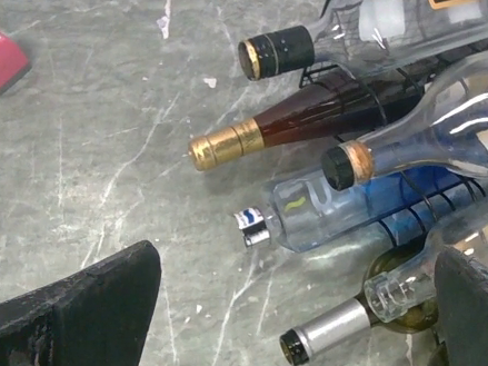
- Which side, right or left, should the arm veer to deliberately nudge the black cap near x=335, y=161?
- Right
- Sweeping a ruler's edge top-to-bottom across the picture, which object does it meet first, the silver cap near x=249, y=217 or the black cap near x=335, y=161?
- The black cap
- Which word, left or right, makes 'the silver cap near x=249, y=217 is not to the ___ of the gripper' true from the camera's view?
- Right
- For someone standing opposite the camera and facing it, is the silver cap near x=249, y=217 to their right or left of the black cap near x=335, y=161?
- Right
